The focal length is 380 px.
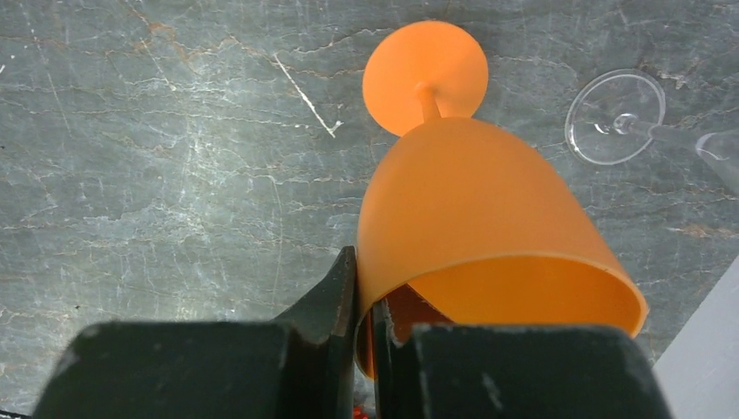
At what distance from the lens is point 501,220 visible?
0.093 m

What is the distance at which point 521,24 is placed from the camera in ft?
0.806

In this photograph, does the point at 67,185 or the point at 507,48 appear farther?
the point at 67,185

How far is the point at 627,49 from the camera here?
0.251m

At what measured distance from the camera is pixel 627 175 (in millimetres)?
284

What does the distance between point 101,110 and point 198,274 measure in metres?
0.144

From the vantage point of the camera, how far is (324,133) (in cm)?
27.3

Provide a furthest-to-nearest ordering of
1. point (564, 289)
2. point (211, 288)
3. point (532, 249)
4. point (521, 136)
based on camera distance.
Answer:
point (211, 288) → point (521, 136) → point (564, 289) → point (532, 249)

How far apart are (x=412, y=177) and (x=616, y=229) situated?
0.864ft

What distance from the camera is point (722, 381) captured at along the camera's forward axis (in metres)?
0.337

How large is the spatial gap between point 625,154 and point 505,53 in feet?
0.392

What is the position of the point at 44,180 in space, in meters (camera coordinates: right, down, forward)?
(-0.250, -0.024, 0.288)

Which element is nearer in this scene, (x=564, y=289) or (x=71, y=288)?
(x=564, y=289)

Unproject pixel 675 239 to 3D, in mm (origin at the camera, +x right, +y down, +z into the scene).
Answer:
(251, 23, 304)

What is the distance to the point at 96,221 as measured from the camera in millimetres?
301

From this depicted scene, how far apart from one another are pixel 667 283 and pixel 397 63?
0.981ft

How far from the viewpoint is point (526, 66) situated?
0.255 m
